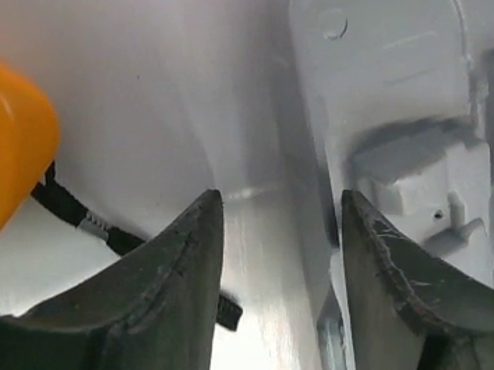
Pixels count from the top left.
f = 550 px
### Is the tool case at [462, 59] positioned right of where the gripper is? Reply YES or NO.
YES

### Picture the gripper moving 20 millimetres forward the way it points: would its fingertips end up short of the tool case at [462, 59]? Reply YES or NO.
YES

